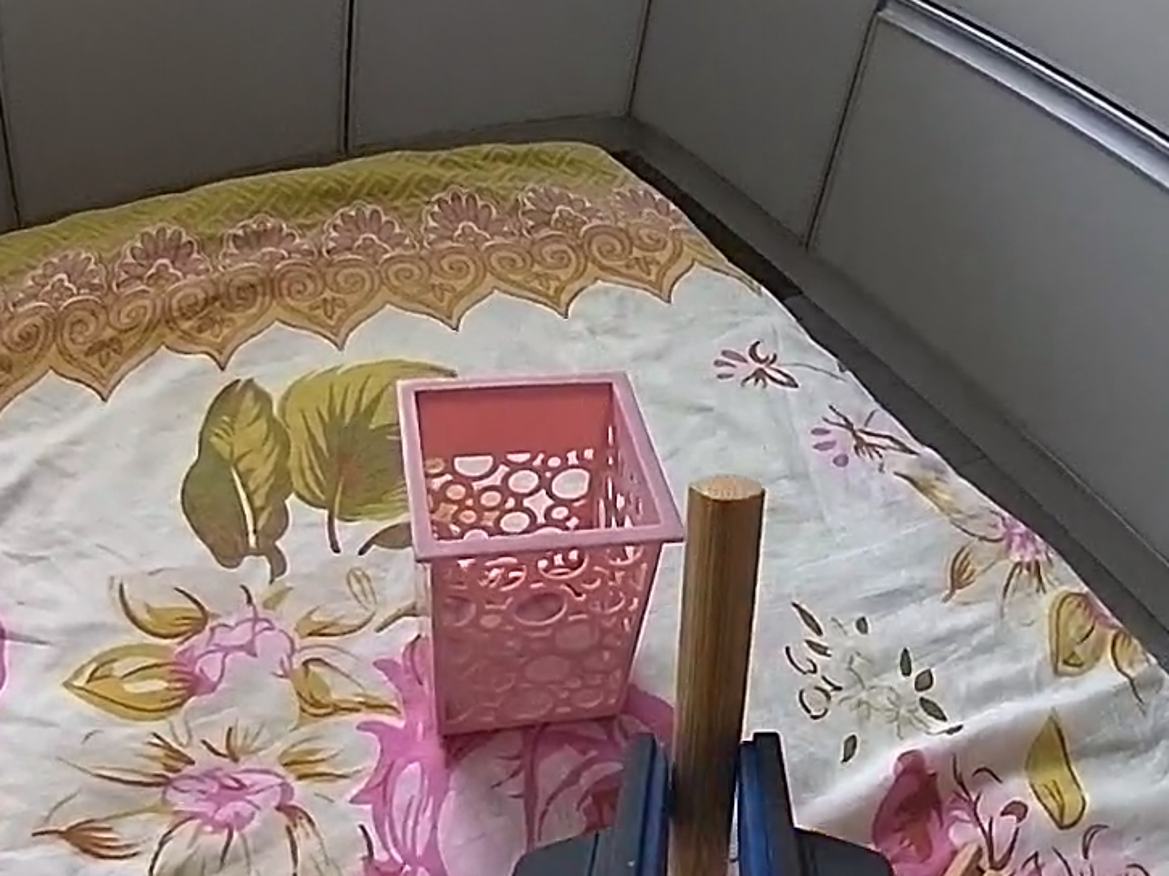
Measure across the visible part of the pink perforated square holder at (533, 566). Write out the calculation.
True size ~ 11.9 cm
Edge pixels: (525, 375), (570, 722)
Size in the image = sqrt((570 - 525)**2 + (722 - 375)**2) = 350 px
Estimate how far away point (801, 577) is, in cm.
42.8
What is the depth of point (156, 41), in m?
0.838
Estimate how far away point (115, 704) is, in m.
0.310
